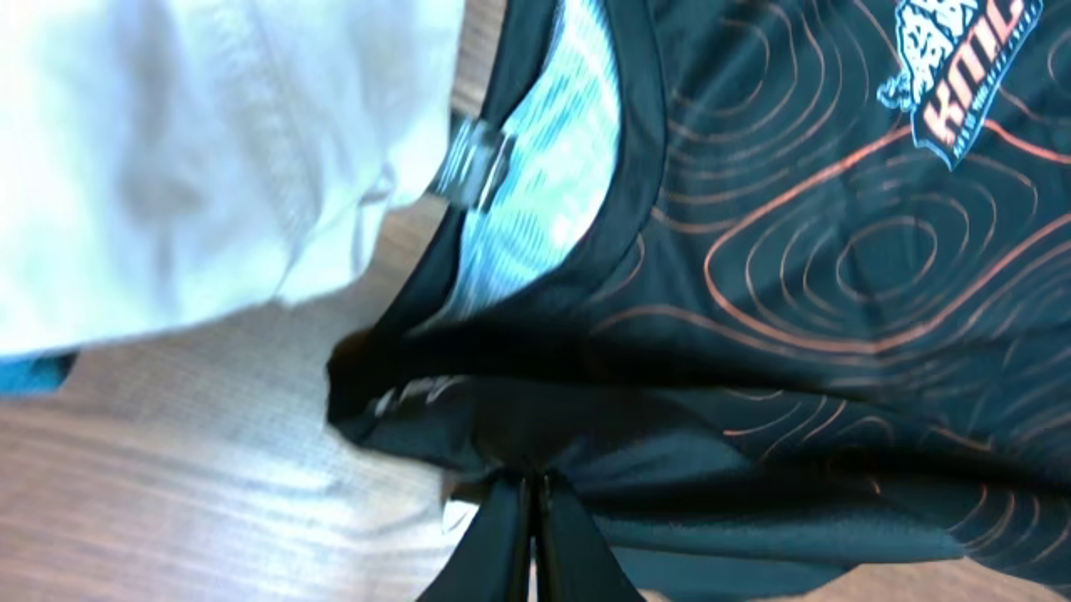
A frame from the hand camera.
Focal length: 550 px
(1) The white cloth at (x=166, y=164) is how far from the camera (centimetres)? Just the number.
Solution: 11.2
